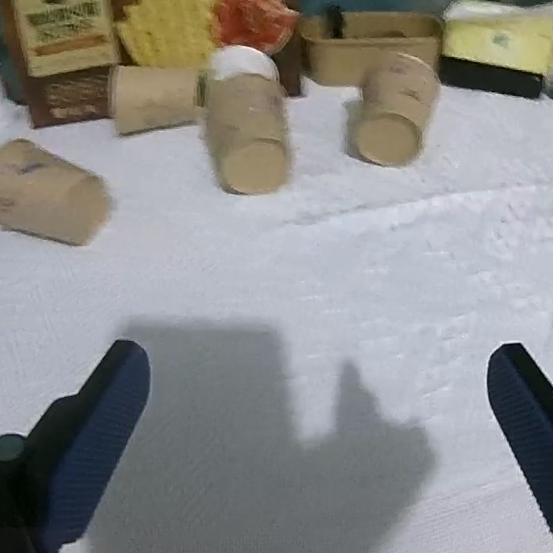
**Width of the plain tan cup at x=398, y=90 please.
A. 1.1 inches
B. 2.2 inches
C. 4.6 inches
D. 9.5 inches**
B.

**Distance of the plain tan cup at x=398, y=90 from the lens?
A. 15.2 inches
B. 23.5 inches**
A.

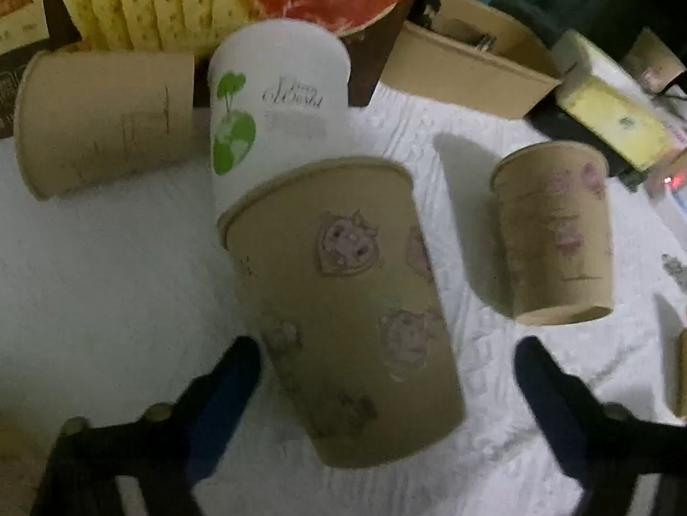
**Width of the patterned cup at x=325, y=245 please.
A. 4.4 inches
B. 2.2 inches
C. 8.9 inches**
B.

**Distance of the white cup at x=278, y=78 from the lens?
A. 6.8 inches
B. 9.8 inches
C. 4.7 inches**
C.

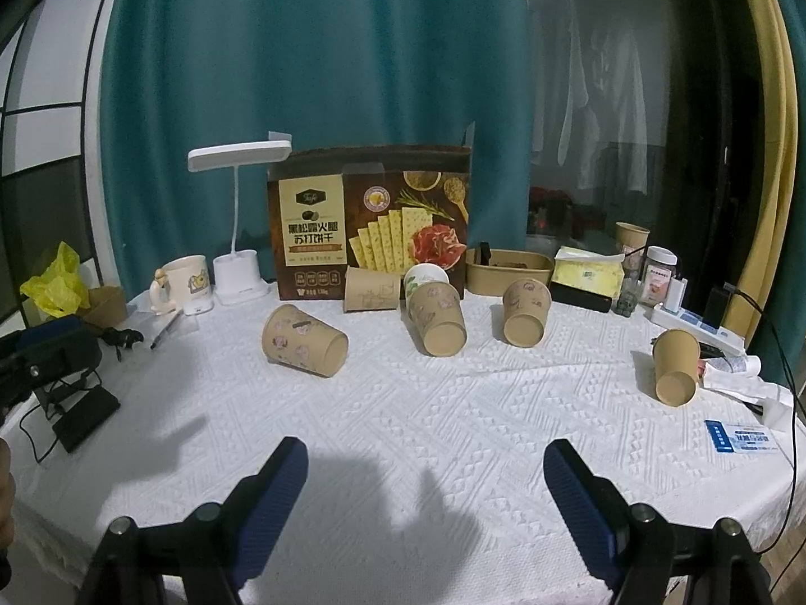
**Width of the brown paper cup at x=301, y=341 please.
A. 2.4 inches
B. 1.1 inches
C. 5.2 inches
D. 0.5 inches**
A.

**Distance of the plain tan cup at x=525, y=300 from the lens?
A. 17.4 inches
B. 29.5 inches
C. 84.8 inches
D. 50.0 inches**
A.

